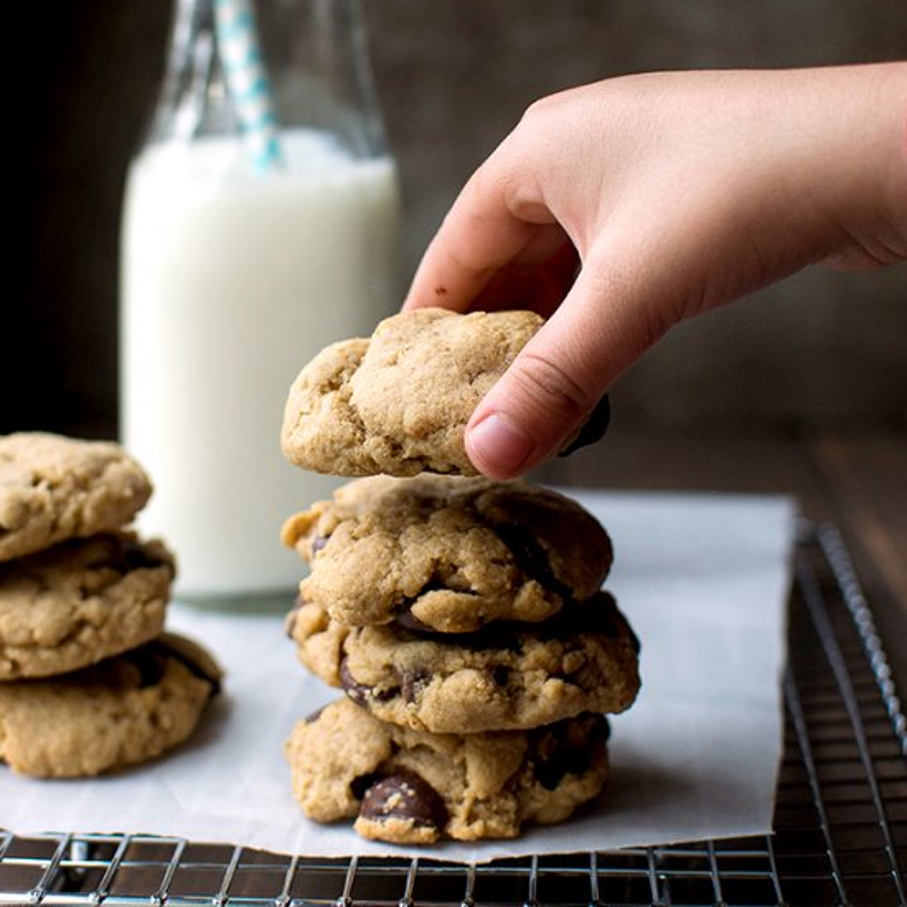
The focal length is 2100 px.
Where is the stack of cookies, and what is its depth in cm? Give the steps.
Location: (442, 602)
Edge pixels: (398, 315), (487, 835)
Span in the image = √((487 − 398)² + (835 − 315)²) = 528 px
Real span ≈ 10.2 cm
Distance from the camera = focal length × real span / span in the image = 2100 × 10.2 / 528 = 40.6 cm
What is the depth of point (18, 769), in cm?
43.7
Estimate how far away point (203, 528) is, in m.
0.56
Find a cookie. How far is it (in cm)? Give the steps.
Location: (479, 668)
Edge pixels: (300, 658), (637, 668)
Span in the image = √((637 − 300)² + (668 − 658)²) = 337 px
Real span ≈ 6.5 cm
Distance from the camera = focal length × real span / span in the image = 2100 × 6.5 / 337 = 40.5 cm
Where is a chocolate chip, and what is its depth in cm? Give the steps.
Location: (404, 802)
Edge pixels: (365, 795), (446, 808)
Span in the image = √((446 − 365)² + (808 − 795)²) = 82 px
Real span ≈ 1.6 cm
Distance from the camera = focal length × real span / span in the image = 2100 × 1.6 / 82 = 41.0 cm
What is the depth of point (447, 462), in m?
0.39
